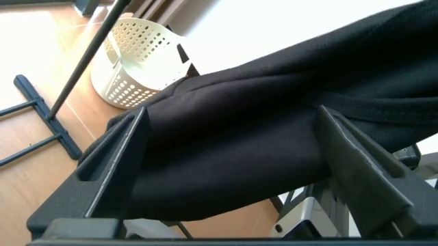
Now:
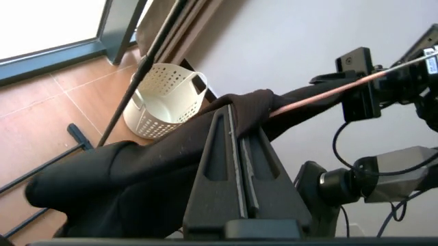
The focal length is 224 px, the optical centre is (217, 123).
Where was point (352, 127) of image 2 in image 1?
hidden
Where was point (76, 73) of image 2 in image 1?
[34, 15]
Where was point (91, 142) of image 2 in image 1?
[46, 101]
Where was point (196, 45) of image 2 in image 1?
[183, 11]
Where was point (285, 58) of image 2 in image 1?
[281, 36]
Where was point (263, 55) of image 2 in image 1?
[258, 30]
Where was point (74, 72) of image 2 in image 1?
[30, 14]
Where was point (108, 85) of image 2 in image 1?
[75, 38]
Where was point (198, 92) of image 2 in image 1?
[183, 61]
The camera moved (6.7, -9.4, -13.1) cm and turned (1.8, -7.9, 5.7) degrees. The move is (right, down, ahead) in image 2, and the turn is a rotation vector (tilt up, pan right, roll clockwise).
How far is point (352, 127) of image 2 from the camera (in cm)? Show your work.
Same point in image 1: hidden, so can't triangulate
Depth ≈ 125.8 cm
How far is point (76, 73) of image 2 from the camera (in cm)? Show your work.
Same point in image 1: (34, 15)
Lens distortion: small
With the camera's turn undone = (34, 15) rotated by (-1.8, 7.9, -5.7) degrees = (74, 48)
Disparity in y = 48 − 73 = -25 px
Pixels from centre = 48 − 123 = -75 px
Depth = (focal length × move down − pixels from centre × move ahead) ÷ disparity = (224 × (-9.4) − (-75) × (-13.1)) ÷ (-25) = (-2105.6 − 982.5) ÷ (-25) = -3088.1 ÷ (-25) = 123.5 cm
